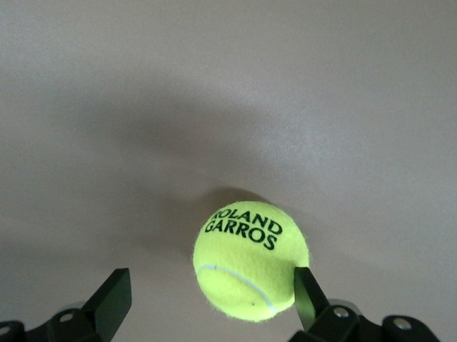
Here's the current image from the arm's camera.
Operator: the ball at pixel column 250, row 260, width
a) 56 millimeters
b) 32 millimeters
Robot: a
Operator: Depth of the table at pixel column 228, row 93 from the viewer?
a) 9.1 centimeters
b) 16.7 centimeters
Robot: b
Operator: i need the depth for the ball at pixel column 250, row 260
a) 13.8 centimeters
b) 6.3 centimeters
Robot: a
